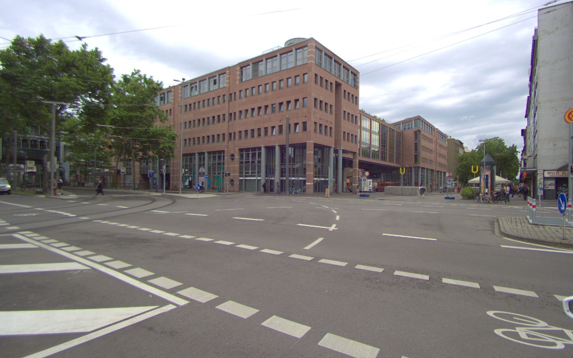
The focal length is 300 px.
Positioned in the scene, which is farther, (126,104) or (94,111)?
(126,104)

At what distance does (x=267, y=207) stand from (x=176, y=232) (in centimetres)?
785

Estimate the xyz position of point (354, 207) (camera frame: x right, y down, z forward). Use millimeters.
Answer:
(3935, 1584, 17217)

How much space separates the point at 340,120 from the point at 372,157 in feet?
90.5

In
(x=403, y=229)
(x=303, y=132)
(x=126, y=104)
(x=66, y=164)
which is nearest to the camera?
(x=403, y=229)

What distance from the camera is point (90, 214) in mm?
11850

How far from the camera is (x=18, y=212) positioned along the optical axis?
40.5 ft

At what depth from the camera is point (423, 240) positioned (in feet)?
25.8

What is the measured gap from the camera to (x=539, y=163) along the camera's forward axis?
34.9 m

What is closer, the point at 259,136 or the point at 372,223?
the point at 372,223

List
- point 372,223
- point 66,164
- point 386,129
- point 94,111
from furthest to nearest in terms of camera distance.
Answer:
point 386,129, point 66,164, point 94,111, point 372,223

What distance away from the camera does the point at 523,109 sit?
223 ft

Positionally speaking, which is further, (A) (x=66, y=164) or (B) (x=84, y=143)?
(A) (x=66, y=164)

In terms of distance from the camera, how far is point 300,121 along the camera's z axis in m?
40.4

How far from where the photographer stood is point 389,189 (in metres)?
51.1

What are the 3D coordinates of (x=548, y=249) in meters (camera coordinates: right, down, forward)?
(6.28, 1.61, 7.07)

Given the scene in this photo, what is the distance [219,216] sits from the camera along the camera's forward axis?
1154cm

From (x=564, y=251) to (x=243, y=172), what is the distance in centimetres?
4293

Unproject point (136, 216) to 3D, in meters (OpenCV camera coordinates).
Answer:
(-5.74, 1.37, 11.40)

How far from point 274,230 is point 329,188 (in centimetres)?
3616

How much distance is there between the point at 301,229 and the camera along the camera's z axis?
8.98 m

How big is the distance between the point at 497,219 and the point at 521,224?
5.30 ft

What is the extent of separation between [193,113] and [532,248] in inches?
2165
